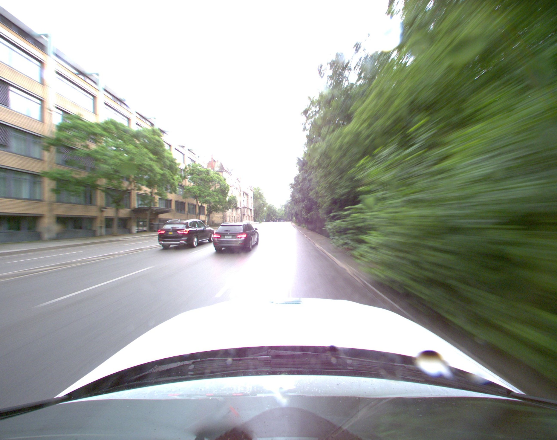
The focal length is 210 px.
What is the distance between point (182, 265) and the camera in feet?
24.2

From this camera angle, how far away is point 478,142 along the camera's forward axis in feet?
9.17

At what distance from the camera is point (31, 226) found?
21.6 meters

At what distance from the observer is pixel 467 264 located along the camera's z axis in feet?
7.78

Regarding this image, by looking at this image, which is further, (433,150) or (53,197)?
(53,197)

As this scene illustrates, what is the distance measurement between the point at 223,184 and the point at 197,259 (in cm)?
4342

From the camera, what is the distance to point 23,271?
22.3ft

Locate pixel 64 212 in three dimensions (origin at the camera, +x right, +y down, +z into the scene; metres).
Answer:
(-25.06, -0.72, 23.97)

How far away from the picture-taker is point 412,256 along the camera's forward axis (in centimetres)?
283

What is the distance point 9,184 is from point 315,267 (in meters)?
29.9

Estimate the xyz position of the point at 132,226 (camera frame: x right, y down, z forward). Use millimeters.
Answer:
(-24452, 1298, 33941)

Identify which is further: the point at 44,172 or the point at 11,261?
the point at 44,172

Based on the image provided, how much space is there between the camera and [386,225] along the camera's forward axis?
3429 millimetres

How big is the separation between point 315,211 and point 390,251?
1666 centimetres

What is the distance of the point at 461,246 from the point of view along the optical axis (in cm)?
232

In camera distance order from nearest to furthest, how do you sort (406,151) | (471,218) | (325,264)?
(471,218)
(406,151)
(325,264)

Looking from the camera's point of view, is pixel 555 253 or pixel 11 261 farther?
pixel 11 261

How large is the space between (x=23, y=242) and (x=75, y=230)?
5.86m

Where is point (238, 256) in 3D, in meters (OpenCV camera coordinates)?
(-1.87, 1.59, 8.95)

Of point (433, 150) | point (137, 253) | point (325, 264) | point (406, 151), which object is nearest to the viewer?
point (406, 151)

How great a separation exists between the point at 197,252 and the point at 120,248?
5786mm

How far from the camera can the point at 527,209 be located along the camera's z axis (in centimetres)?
173

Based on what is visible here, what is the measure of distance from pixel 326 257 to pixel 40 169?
30.9 metres
